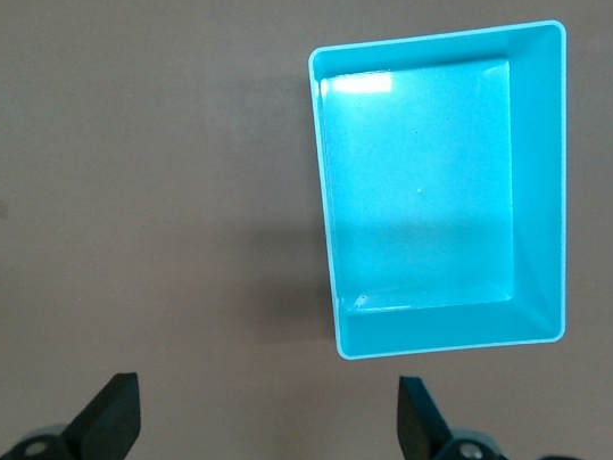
In the end effector's frame, the box located at (538, 180)'s up/down displacement from the approach line is 7.4 centimeters up.
The side-to-side move that centers the gripper on the box located at (538, 180) is 26.9 centimeters to the right.
The along-axis distance from the fingertips to the box located at (538, 180) works out to 31.5 centimeters.
